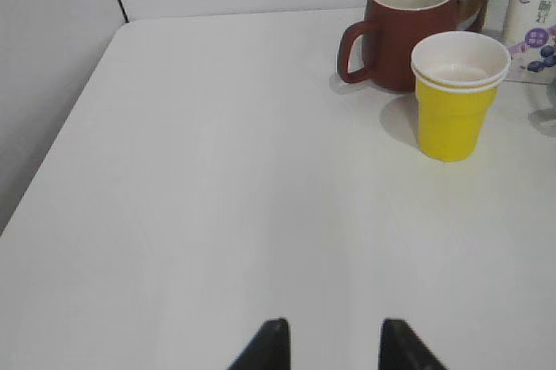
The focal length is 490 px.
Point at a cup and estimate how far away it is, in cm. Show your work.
Pixel: (460, 66)
Opposite edges: (415, 78), (487, 108)
Span in the image = sqrt((487 - 415)**2 + (108 - 78)**2) = 78 px
Real span ~ 5.9 cm
Depth = focal length * real span / span in the image = 490 * 5.9 / 78 = 37.1 cm
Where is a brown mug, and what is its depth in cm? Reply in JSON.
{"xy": [395, 24], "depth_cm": 43.4}
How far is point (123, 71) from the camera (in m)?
0.540
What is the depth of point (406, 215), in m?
0.377
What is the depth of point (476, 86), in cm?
35.2
